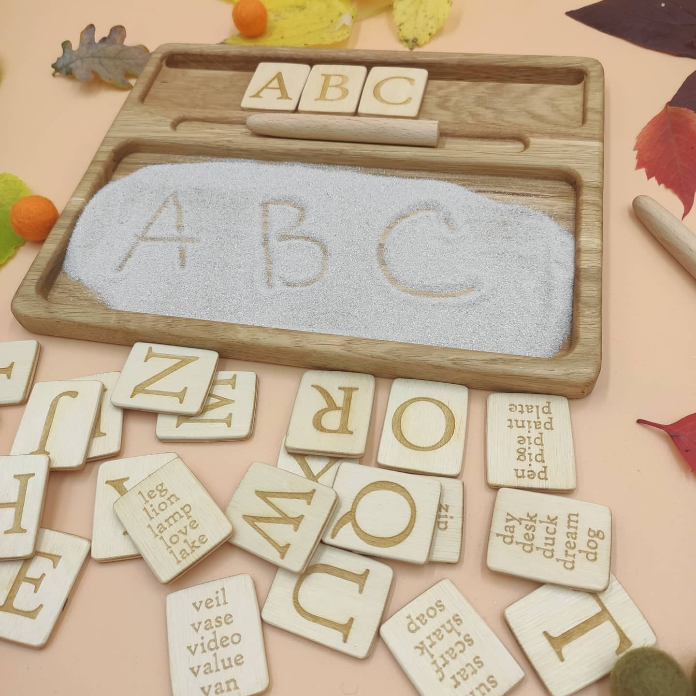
camera range to the wooden sand tray ... 0.502 m
camera range to the orange felt ball at (33, 217) ... 0.513 m
camera range to the spot at (123, 439) ... 0.451 m
camera range to the spot at (616, 72) ... 0.562 m
camera range to the spot at (539, 147) ... 0.502 m
